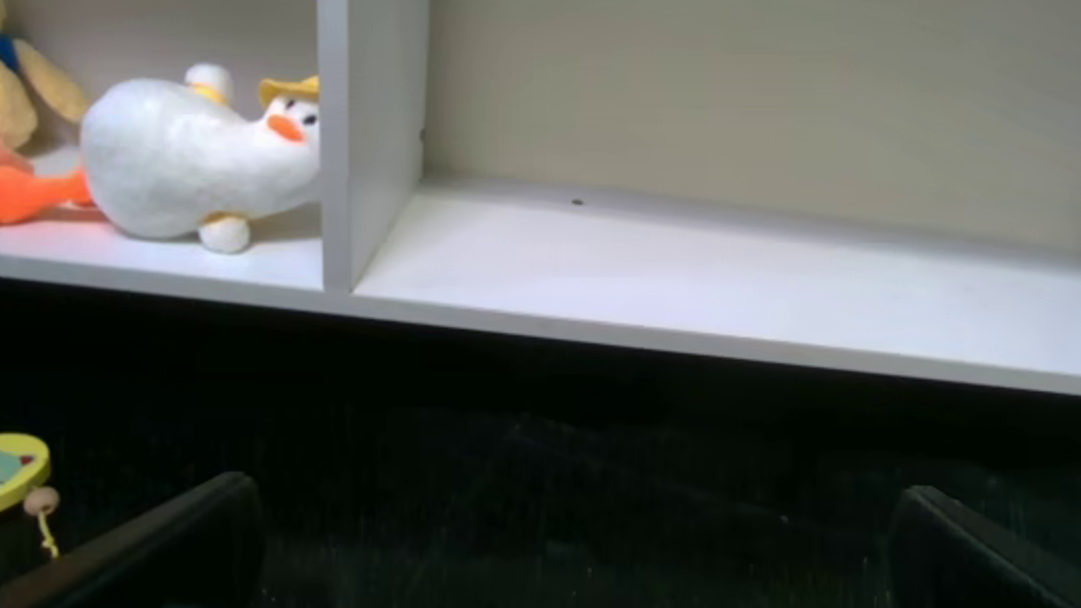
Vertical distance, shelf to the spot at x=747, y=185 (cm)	1.6
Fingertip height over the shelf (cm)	8.2
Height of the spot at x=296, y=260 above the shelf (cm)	0.0
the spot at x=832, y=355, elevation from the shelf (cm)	0.0
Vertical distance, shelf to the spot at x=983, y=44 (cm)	13.4
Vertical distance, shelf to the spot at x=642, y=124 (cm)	4.8
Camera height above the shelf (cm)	15.6
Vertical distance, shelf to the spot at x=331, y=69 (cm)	9.6
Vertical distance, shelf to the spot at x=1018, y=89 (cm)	10.9
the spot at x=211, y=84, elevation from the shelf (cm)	6.6
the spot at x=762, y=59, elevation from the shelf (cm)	10.2
